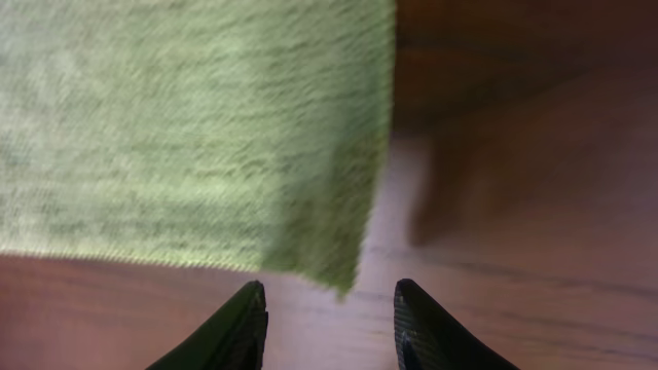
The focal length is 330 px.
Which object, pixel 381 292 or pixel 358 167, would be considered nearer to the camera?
pixel 358 167

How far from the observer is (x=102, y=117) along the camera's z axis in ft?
0.321

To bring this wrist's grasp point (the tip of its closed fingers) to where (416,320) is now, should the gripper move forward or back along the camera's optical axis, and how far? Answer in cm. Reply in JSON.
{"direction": "back", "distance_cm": 2.2}

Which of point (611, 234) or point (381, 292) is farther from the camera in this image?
point (381, 292)

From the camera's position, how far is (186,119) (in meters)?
0.093

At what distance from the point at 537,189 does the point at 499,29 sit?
1.70 inches

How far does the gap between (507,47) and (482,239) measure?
0.054m

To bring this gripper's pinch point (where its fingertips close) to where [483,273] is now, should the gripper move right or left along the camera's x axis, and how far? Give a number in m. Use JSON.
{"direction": "right", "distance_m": 0.050}

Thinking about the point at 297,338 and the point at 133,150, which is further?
the point at 297,338

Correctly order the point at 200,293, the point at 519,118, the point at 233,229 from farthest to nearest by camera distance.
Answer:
the point at 200,293 > the point at 233,229 > the point at 519,118

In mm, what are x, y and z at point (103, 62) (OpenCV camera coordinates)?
(-60, -33, 89)

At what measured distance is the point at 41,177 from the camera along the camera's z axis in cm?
11.3

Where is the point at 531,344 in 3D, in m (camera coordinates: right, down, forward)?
(0.073, 0.057, 0.117)

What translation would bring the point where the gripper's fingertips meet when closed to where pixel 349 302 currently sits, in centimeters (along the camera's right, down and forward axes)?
(0.9, 0.9, 2.9)

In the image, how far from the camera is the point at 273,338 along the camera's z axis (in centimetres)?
14.4

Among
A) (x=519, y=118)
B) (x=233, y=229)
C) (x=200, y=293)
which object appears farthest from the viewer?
(x=200, y=293)

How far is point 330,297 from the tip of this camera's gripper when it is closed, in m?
0.031

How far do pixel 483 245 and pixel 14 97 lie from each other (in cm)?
14.8

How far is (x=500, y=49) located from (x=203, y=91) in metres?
0.073

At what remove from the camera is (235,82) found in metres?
0.086

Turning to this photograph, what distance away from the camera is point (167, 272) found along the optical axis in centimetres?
13.6

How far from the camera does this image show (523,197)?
3.57 inches

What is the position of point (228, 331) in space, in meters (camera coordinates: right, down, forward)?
(-0.019, 0.029, 0.065)

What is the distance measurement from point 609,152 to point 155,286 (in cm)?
16.3

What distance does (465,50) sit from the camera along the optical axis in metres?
0.076

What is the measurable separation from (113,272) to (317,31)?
134 mm

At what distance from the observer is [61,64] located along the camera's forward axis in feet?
0.301
